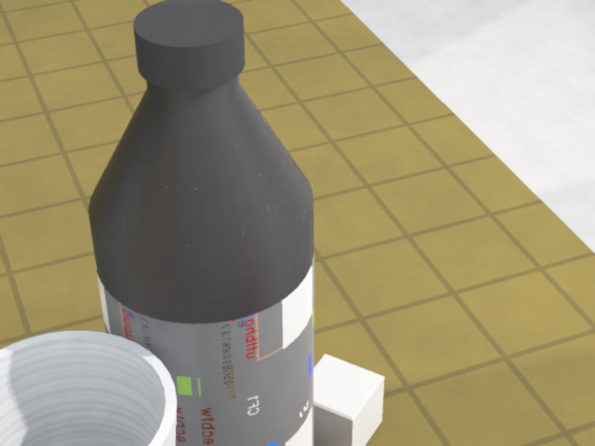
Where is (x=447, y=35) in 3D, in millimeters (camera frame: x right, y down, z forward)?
(296, -369, 2188)

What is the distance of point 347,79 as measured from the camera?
675 mm

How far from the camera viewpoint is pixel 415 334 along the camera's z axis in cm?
49.2

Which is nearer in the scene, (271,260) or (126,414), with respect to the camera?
(271,260)

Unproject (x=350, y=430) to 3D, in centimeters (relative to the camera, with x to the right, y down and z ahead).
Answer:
(2.0, 7.9, 42.0)

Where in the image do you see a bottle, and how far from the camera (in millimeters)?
[209, 237], 309 millimeters

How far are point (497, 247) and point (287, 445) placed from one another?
0.685 ft

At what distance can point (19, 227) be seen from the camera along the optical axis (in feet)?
1.829

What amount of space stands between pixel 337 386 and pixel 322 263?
0.112 metres

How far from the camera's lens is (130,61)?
695mm

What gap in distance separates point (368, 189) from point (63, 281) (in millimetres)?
165

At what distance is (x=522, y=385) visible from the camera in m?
0.466

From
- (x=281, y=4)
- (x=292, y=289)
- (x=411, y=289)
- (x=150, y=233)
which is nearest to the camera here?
(x=150, y=233)

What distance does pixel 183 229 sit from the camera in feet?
1.013

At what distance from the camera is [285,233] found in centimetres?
32.0

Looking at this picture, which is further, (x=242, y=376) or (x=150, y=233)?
(x=242, y=376)

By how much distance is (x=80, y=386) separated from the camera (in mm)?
346

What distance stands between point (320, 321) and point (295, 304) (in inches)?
6.43
